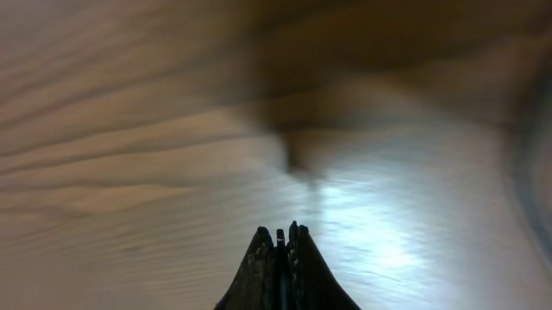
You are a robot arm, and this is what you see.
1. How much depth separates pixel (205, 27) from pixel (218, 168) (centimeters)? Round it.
2
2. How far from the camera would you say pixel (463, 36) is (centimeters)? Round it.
9
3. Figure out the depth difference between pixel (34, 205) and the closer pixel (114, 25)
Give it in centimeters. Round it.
6
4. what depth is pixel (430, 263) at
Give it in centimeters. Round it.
12
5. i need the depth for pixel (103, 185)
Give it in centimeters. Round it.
15
